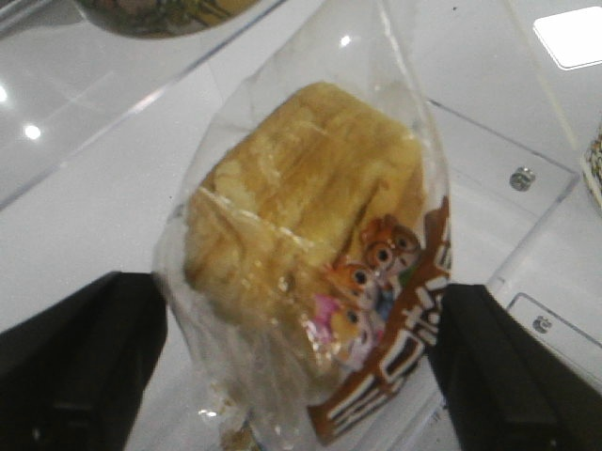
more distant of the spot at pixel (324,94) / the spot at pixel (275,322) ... spot at pixel (324,94)
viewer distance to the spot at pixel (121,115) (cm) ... 39.6
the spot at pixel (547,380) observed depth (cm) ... 7.6
